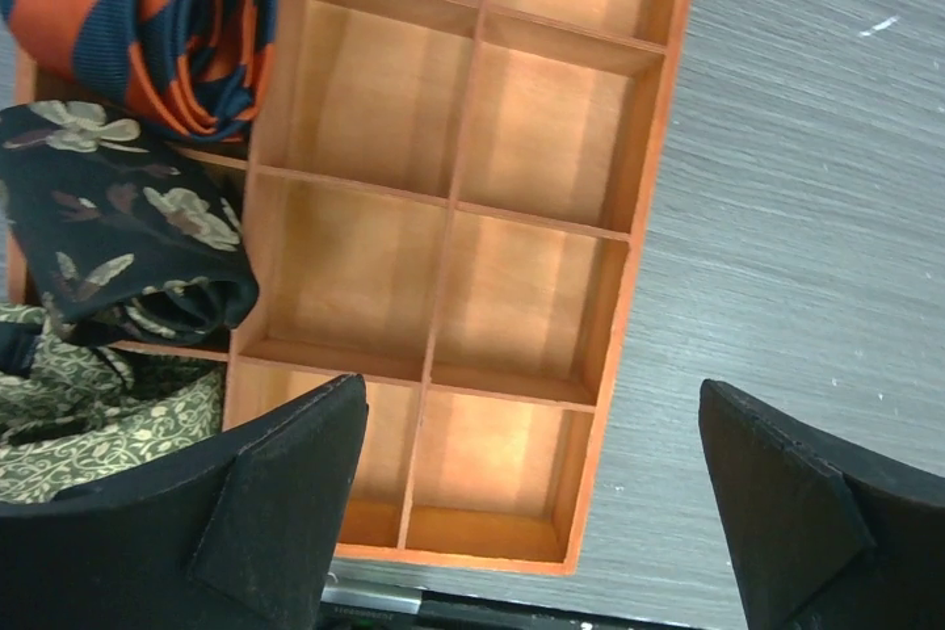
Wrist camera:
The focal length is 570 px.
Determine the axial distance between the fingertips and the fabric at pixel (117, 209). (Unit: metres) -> About 0.065 metres, forward only.
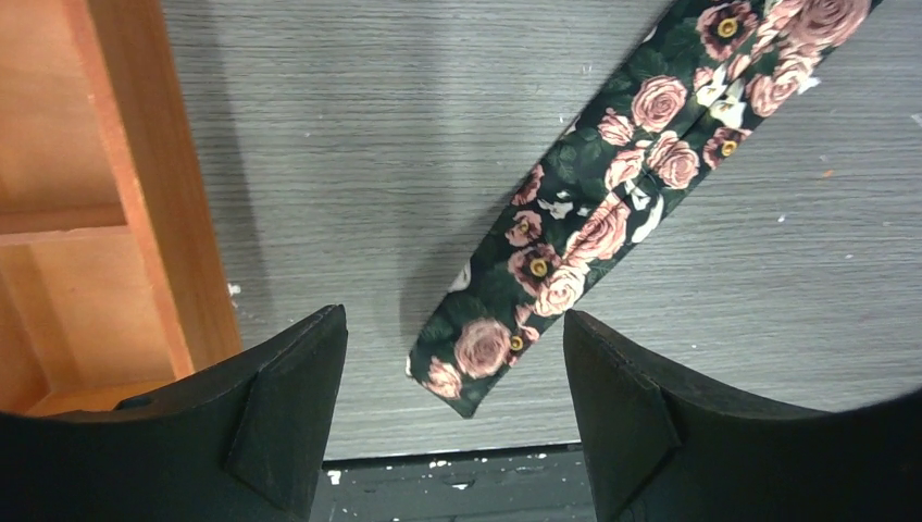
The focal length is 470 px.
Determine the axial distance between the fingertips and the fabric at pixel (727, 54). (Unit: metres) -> About 0.108 metres, forward only.
